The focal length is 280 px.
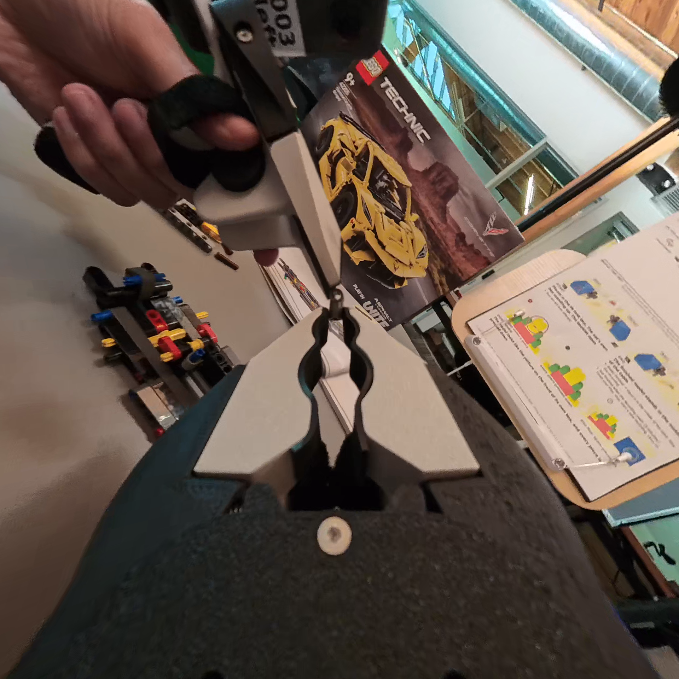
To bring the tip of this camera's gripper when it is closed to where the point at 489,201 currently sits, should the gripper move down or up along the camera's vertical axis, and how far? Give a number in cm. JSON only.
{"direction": "up", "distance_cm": 18.4}

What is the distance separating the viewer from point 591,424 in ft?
1.299

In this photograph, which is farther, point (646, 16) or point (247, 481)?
point (646, 16)

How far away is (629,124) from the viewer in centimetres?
276.4

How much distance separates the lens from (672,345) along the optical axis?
1.322 feet

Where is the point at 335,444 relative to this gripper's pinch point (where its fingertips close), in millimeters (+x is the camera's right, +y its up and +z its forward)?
(-3, -113, 112)

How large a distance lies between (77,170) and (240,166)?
0.283 ft

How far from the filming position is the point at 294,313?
1.030ft

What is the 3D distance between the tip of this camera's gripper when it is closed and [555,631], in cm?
12.9

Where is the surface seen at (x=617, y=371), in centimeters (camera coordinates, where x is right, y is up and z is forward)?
(39.7, -4.5, 40.7)

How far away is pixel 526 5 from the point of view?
8.702ft

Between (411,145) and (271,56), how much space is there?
394mm

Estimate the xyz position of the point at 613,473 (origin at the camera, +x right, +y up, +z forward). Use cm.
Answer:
(36.4, -17.8, 37.8)

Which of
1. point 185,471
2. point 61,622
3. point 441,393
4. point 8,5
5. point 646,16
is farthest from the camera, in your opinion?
point 646,16

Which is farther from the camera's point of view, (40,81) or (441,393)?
(40,81)

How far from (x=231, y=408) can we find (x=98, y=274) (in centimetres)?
14.7

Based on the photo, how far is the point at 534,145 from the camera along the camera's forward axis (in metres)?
3.488

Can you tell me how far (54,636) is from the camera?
0.139 feet

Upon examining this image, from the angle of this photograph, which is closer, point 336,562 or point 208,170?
point 336,562

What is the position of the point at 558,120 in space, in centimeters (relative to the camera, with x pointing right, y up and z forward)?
(238.4, 238.7, 310.4)

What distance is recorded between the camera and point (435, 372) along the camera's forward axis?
0.093 meters

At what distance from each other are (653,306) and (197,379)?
0.606 metres

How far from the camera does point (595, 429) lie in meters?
0.394

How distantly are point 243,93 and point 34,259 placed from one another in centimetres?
14.3

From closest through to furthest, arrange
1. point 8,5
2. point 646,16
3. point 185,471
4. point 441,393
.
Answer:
point 185,471 → point 441,393 → point 8,5 → point 646,16

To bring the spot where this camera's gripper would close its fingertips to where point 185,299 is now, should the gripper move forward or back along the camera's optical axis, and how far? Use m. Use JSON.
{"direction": "forward", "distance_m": 0.068}

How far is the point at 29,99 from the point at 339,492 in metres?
0.280
